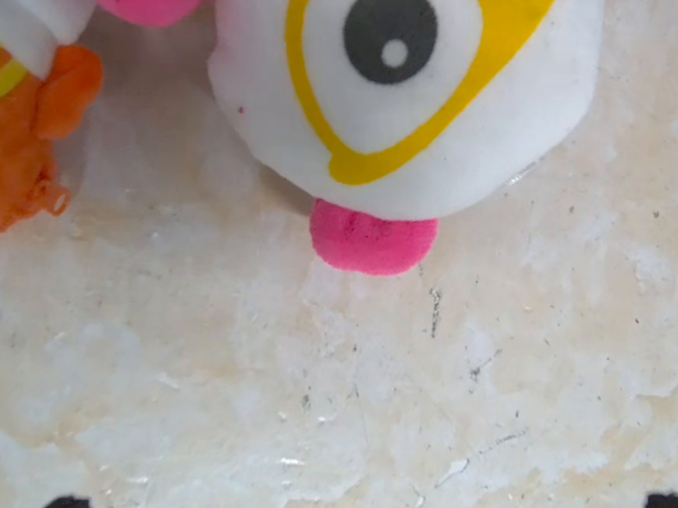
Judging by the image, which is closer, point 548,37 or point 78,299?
point 548,37

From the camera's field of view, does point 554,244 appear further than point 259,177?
Yes

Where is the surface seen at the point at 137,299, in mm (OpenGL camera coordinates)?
(-62, -12, -187)

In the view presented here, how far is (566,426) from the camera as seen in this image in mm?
231

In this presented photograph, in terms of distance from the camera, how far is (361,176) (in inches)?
5.67

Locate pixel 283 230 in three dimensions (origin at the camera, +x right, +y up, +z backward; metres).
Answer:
(-0.019, 0.008, -0.199)

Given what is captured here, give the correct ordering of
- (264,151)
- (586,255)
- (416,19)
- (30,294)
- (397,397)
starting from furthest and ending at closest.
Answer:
(586,255) → (397,397) → (30,294) → (264,151) → (416,19)

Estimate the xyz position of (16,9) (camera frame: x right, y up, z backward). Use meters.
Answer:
(-0.073, 0.053, -0.133)

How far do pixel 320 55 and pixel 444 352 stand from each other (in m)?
0.123

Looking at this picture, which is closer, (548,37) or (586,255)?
(548,37)

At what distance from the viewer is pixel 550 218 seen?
0.228 metres

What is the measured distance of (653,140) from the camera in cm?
24.2

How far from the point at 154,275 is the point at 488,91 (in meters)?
0.116

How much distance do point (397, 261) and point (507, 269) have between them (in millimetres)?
69

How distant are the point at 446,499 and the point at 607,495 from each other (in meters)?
0.073

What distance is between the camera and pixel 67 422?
0.601 ft

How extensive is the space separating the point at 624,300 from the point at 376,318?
0.365 feet

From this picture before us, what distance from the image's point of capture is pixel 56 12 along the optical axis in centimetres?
13.9

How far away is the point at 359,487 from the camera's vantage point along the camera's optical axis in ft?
0.682

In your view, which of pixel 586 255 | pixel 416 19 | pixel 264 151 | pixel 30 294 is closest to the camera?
pixel 416 19

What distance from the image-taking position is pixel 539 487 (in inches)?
8.98

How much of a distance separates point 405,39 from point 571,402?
0.166m

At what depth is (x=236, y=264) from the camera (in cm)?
19.5
